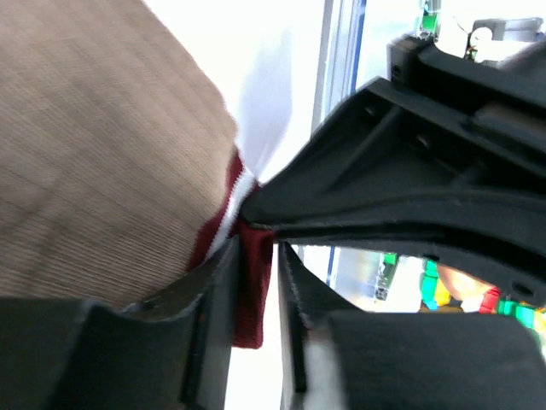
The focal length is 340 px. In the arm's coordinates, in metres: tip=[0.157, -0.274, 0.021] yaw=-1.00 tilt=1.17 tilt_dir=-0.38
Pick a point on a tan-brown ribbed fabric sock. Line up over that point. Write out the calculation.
Tan-brown ribbed fabric sock: pixel (118, 131)
Going straight down, the gripper lands at: (258, 246)
Gap right in the picture: about -0.055 m
Gap up in the picture: about 0.055 m
Picture right, in the arm's axes = (cos(yaw), sin(yaw)) = (cos(-1.00), sin(-1.00)) = (0.540, -0.841)
Picture up, in the arm's axes = (-sin(yaw), cos(yaw)) = (0.841, 0.540)
Move = gap right * picture right + gap up * picture up = -0.055 * (0.540, -0.841) + 0.055 * (0.841, 0.540) = (0.017, 0.076) m
Goal = tip + move = (0.157, -0.274) + (0.017, 0.076) = (0.174, -0.198) m
Distance to move = sqrt(0.017^2 + 0.076^2) = 0.078 m
Lined up before the move (within 0.02 m)? 0.078 >= 0.02, so no
